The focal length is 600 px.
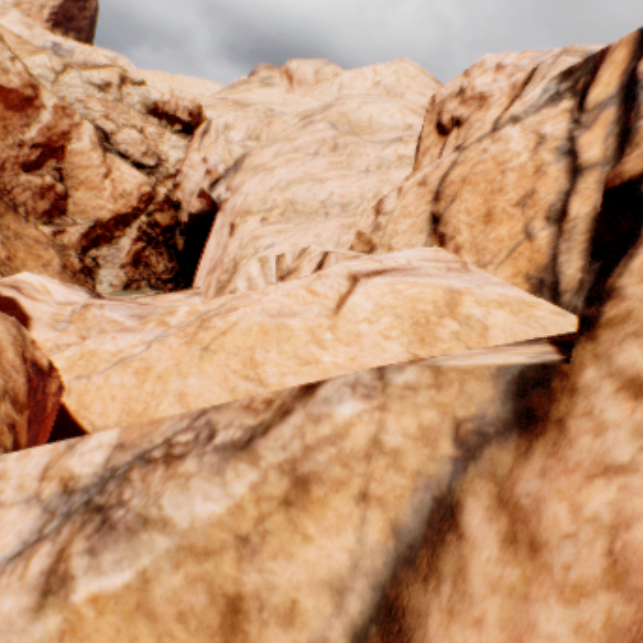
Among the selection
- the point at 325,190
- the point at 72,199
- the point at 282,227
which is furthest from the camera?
the point at 72,199

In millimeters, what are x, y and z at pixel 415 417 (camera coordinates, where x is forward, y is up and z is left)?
(4757, -756, -761)

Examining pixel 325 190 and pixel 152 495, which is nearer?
pixel 152 495

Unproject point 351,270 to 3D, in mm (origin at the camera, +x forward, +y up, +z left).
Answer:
(12843, 1101, -684)

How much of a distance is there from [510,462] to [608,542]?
1.21 meters

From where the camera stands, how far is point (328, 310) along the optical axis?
11920mm

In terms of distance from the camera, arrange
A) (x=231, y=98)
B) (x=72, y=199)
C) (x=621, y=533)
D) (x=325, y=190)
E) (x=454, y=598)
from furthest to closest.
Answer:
(x=231, y=98)
(x=72, y=199)
(x=325, y=190)
(x=454, y=598)
(x=621, y=533)

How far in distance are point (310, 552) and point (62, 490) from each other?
286cm

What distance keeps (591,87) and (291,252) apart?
8.94 metres

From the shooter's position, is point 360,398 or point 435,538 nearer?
point 435,538

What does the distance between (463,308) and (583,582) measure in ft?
27.2

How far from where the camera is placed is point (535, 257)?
11.6 metres

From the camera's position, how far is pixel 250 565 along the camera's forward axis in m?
4.93

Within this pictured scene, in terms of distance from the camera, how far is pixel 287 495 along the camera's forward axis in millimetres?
5020

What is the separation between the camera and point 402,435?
15.6 feet

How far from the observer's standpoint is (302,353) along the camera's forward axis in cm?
1132

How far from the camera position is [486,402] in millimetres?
4472

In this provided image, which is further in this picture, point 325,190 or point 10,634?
point 325,190

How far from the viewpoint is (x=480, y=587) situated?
3763mm

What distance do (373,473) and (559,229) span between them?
8.26 metres

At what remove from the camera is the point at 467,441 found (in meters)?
4.43

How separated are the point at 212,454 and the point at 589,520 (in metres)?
3.26

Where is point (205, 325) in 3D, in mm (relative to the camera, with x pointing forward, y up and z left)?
(13234, -61, 2455)
